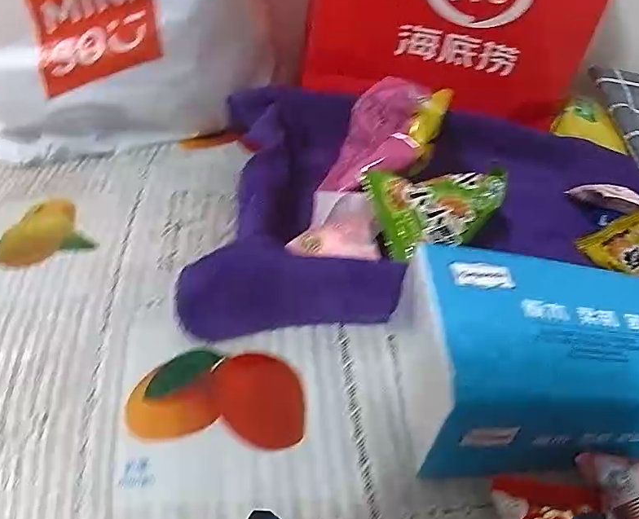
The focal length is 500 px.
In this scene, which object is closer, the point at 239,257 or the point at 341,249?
the point at 239,257

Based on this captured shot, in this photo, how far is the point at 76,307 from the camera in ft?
0.816

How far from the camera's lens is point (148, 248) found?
0.284 metres

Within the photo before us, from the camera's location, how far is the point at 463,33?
357mm

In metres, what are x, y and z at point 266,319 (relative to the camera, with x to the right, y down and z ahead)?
(-0.026, 0.028, 0.241)

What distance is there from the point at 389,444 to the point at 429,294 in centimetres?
6.8

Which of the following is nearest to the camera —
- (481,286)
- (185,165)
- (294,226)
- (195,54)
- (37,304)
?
(481,286)

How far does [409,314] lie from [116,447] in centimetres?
14.4

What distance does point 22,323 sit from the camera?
0.782 feet

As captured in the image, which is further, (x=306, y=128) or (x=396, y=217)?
(x=306, y=128)

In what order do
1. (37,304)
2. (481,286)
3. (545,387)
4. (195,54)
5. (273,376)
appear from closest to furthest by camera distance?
(545,387), (481,286), (273,376), (37,304), (195,54)

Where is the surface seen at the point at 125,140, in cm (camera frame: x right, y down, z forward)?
(-15.2, -9.9, 36.5)

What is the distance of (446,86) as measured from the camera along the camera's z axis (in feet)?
1.275

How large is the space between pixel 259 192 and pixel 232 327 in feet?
0.249

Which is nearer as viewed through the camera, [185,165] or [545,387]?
[545,387]

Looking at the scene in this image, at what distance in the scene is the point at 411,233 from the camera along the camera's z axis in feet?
0.886

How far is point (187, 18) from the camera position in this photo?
30.1 cm

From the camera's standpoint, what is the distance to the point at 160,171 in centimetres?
34.6

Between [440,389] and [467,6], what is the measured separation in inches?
11.92

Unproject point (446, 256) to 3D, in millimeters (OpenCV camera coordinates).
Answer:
(55, -2, 215)

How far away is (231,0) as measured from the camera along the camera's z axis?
31.3cm

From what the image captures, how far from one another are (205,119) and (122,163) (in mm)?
69

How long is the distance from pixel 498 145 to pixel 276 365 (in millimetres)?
284
